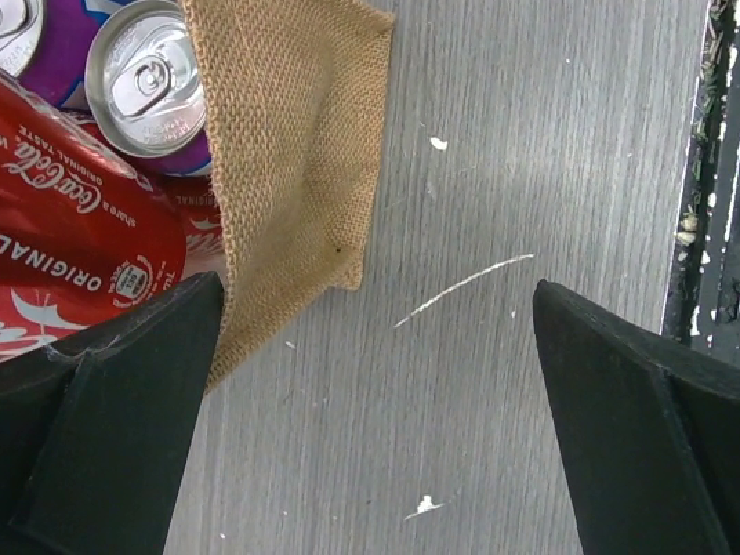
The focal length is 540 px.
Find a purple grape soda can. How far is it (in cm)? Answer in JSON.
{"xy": [141, 75], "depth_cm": 18.3}
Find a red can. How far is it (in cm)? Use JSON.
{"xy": [49, 213], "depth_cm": 14.3}
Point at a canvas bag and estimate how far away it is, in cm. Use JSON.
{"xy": [291, 51], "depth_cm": 19.7}
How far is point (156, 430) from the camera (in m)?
0.107
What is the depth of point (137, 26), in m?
0.183
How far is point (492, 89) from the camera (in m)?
0.265
